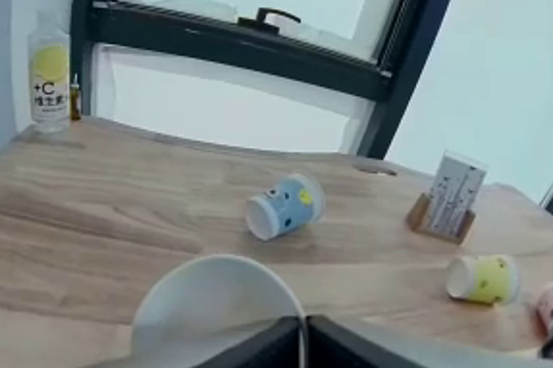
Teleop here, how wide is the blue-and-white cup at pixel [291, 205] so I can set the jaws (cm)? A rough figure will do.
6 cm
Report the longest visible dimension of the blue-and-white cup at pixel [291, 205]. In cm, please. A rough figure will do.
10 cm
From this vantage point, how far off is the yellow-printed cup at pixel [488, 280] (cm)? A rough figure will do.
32 cm
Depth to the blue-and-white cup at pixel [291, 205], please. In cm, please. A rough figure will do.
35 cm
